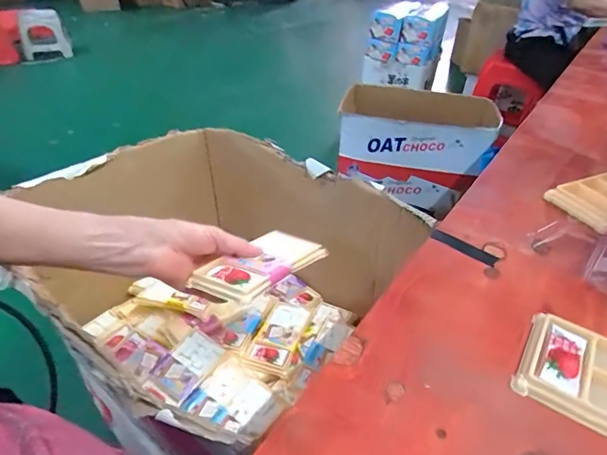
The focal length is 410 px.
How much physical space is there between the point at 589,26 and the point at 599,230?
1.600 m

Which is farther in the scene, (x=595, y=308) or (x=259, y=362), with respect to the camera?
(x=259, y=362)

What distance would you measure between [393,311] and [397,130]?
1.159 m

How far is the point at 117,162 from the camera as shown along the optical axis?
0.853 meters

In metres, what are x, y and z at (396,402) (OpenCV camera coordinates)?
(0.061, 0.115, 0.261)

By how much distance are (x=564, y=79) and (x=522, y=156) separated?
442mm

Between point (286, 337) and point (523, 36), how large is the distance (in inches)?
75.83

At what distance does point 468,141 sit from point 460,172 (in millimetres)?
126

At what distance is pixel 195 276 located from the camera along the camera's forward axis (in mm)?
401

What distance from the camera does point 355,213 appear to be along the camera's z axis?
0.658 meters

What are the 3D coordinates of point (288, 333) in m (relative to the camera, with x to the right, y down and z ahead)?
(-0.022, 0.173, 0.670)

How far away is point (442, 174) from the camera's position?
145.1 centimetres

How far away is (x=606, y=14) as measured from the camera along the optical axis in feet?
4.608

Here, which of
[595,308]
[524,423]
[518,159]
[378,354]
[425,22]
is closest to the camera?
[524,423]

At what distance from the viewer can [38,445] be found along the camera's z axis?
0.288 metres

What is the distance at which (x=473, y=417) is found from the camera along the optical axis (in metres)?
0.252

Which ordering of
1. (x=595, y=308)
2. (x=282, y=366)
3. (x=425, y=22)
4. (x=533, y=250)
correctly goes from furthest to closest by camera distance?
1. (x=425, y=22)
2. (x=282, y=366)
3. (x=533, y=250)
4. (x=595, y=308)

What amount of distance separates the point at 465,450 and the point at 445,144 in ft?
4.186

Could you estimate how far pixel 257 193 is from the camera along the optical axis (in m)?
0.782

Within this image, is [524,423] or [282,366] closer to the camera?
[524,423]

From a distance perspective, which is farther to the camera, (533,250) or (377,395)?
(533,250)

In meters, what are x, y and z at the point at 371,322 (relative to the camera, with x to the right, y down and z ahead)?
(0.053, 0.074, 0.312)

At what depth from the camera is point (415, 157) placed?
4.686 feet
